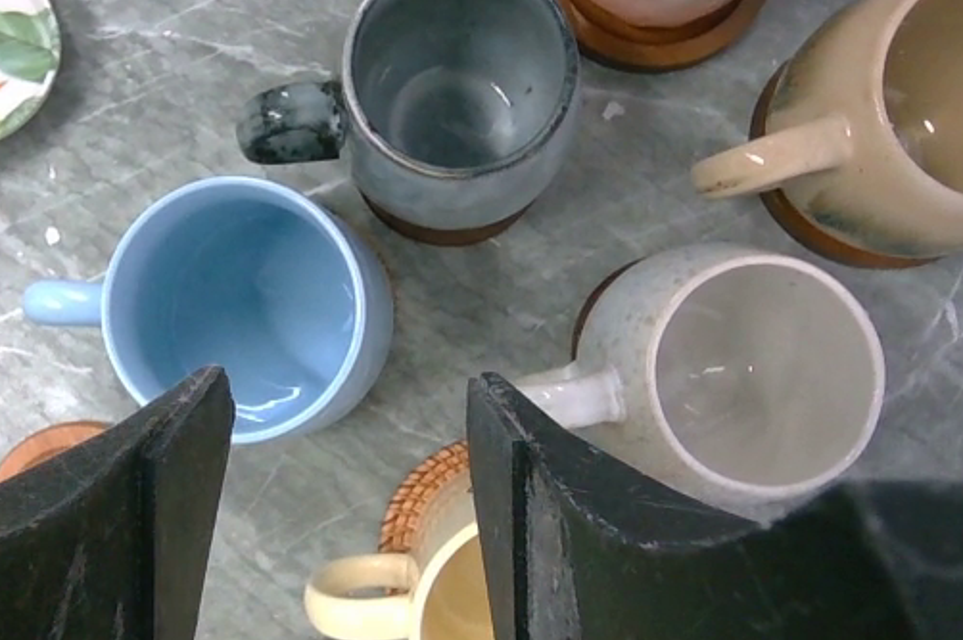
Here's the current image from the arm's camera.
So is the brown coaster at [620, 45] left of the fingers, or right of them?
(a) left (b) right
(b)

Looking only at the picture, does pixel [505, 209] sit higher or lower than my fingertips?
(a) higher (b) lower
(a)

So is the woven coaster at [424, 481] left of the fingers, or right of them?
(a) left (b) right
(b)

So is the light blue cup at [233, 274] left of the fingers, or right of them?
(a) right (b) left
(b)

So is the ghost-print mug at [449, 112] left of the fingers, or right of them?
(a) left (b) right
(b)

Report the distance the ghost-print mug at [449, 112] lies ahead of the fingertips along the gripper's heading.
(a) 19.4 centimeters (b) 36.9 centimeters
(a)

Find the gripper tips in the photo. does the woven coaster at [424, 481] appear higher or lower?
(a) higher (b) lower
(b)

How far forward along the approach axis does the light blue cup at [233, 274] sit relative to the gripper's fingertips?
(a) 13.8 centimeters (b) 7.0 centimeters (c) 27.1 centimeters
(a)

